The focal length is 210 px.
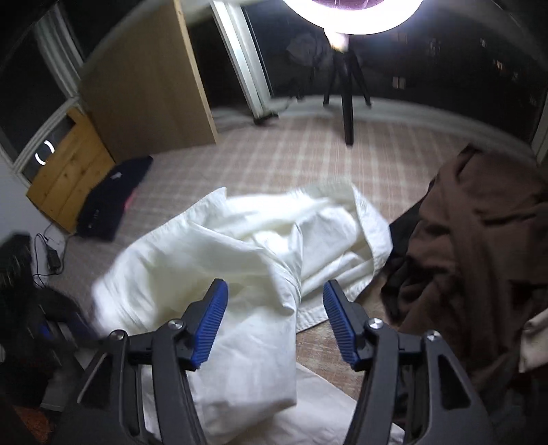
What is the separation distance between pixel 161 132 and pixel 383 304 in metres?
0.650

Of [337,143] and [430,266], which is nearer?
[430,266]

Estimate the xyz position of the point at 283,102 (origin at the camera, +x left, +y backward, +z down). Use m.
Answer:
(-0.020, -0.495, -0.334)

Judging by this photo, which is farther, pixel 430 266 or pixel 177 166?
pixel 177 166

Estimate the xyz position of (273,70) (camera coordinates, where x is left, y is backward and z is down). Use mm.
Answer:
(6, -431, -401)

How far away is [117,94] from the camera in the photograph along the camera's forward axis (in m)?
0.410

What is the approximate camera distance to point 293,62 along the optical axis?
1.300 ft

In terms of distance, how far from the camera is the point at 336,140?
1.285 feet

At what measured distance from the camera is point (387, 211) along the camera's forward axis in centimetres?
28.5

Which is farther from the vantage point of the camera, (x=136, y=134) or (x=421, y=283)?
(x=136, y=134)

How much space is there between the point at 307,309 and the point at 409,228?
170 mm

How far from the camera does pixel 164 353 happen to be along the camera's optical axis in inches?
2.21

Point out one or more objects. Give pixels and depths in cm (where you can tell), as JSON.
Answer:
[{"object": "checked carpet", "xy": [280, 157], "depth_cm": 40.0}, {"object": "wooden cabinet", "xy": [65, 175]}]

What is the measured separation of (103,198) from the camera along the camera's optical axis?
467 millimetres

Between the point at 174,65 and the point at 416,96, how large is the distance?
0.575m

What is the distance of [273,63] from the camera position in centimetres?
41.1

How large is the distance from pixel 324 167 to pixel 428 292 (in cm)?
26.8

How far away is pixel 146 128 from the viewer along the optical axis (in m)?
0.499
